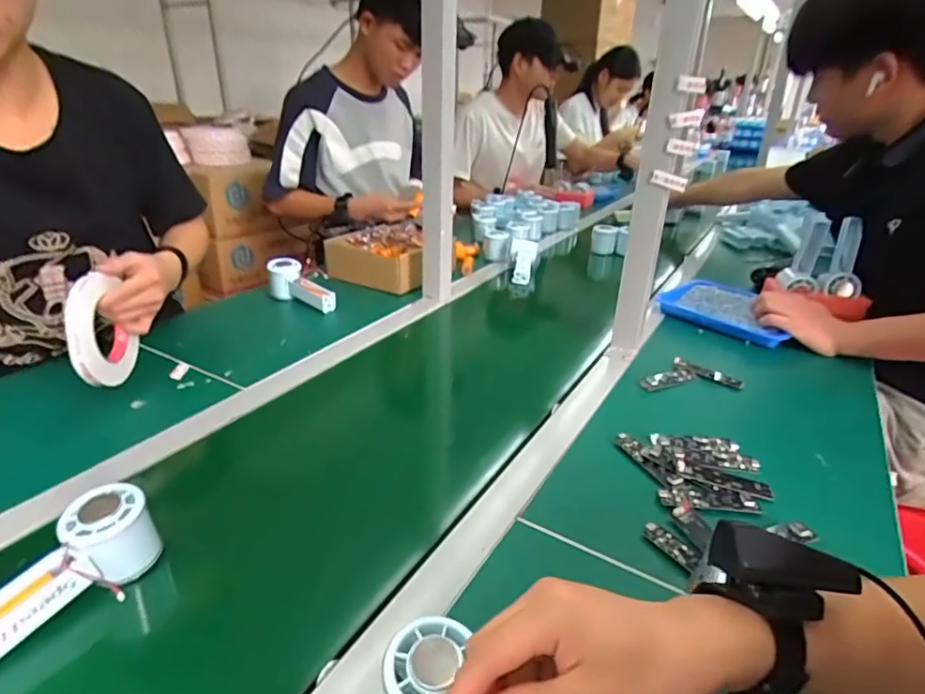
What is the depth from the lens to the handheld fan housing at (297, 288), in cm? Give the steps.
Opposite edges: (268, 274), (335, 295)
Actual span across the line of sight ≈ 12.5 cm
Span in the image = sqrt((335 - 268)^2 + (295 - 274)^2) = 70 px
Focal length ≈ 530 px
Depth = focal length * actual span / span in the image = 530 * 12.5 / 70 = 94.6 cm
